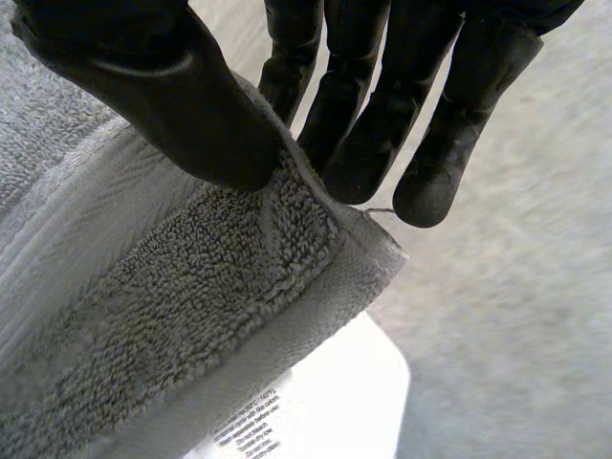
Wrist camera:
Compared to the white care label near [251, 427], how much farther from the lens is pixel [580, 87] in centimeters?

11.7 centimetres

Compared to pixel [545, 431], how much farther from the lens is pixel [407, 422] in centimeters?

10.6 centimetres

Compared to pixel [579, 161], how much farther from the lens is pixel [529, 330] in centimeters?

9.3 centimetres

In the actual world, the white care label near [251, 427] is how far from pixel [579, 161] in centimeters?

58.2 centimetres

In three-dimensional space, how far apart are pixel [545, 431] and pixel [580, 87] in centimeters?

59.5 centimetres

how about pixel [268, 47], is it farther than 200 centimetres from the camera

No

